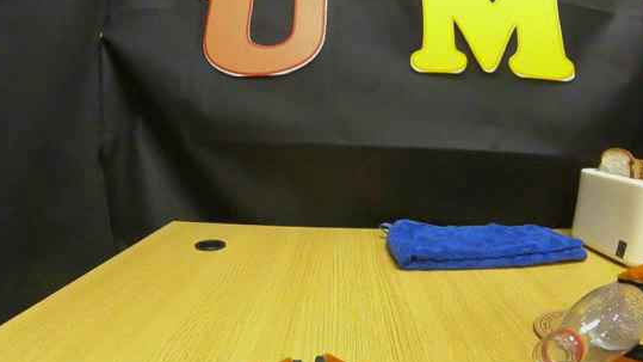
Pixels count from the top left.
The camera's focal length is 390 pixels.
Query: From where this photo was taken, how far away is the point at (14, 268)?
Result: 0.572 m or so.
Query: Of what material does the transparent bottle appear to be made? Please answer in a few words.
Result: Clear plastic
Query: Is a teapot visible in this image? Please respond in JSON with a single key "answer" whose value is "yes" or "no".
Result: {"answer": "no"}
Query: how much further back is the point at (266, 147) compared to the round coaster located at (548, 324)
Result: 0.414 m, approximately.
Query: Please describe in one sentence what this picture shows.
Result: The picture shows a light wooden table with a folded blue towel, a white toaster holding bread and a clear bottle, set against a black backdrop with large colourful letters.
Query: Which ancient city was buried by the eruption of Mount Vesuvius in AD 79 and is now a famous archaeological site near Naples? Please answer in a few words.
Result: Pompeii
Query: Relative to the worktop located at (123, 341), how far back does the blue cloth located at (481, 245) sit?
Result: It's 0.245 m farther away.
